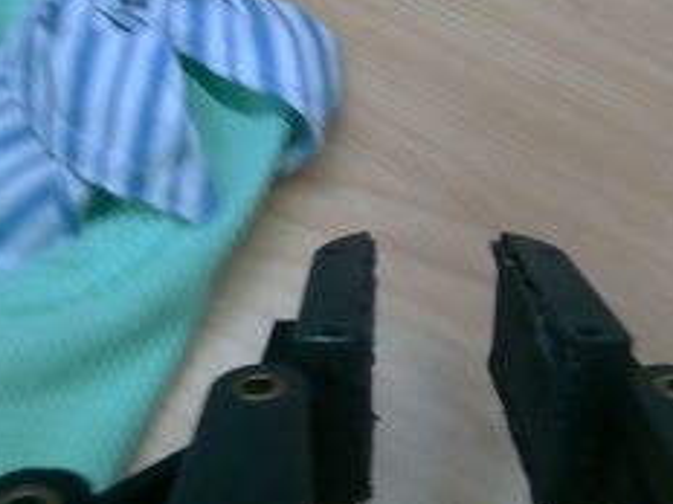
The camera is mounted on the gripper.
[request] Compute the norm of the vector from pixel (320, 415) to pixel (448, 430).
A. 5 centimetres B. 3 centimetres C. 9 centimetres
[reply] A
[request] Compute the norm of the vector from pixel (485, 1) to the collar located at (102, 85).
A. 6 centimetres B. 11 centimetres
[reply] B
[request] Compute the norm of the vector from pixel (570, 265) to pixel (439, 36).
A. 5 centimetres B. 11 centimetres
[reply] B
